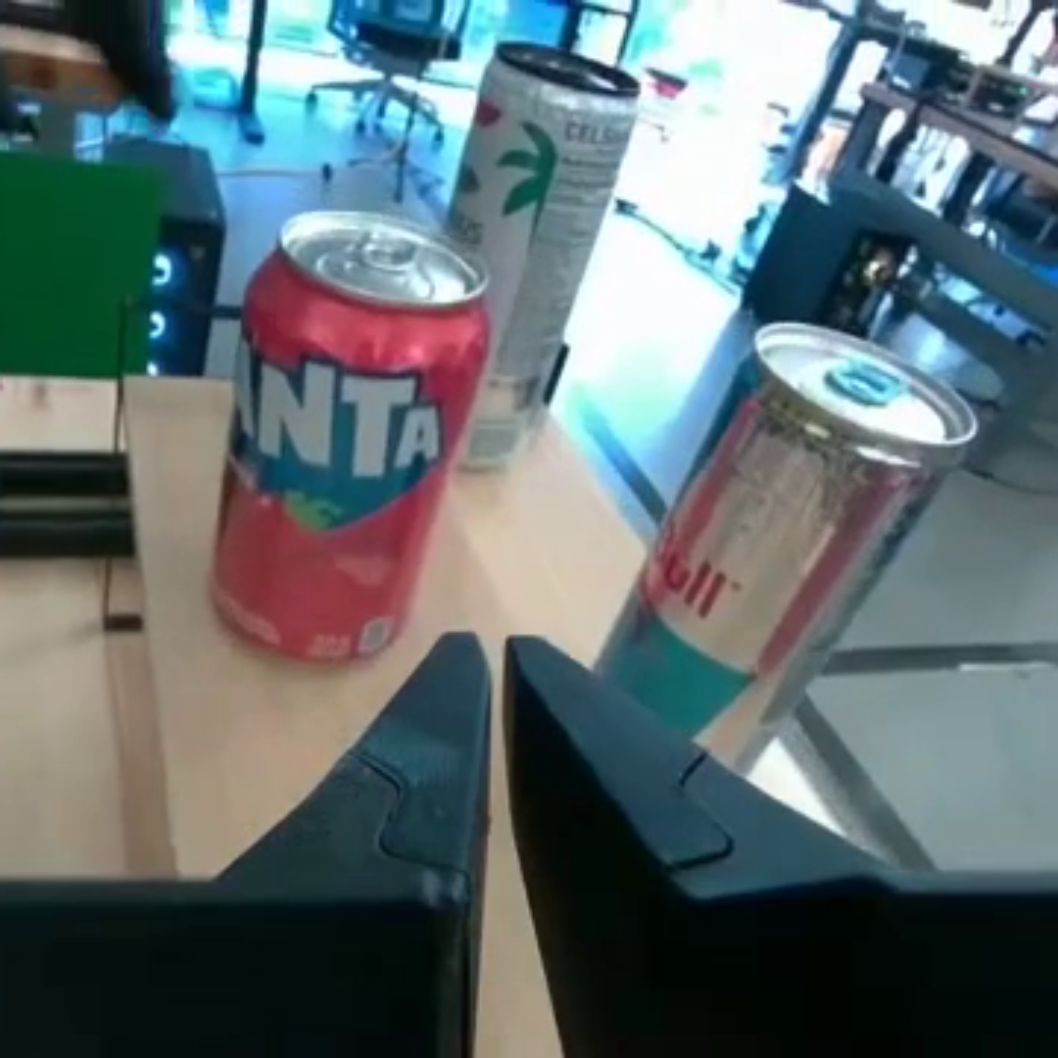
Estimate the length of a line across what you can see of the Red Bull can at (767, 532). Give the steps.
Actual size ≈ 4.6 cm
Edges: (688, 488), (868, 588)
Apparent size = sqrt((868 - 688)^2 + (588 - 488)^2) = 206 px
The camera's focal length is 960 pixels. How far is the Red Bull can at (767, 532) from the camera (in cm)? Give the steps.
Distance from the camera = focal length * actual size / apparent size = 960 * 4.6 / 206 = 21.4 cm
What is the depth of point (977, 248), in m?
2.959
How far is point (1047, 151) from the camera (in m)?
2.777
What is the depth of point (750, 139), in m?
4.170
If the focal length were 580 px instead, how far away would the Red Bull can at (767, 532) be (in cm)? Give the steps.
Distance from the camera = focal length * actual size / apparent size = 580 * 4.6 / 206 = 13.0 cm
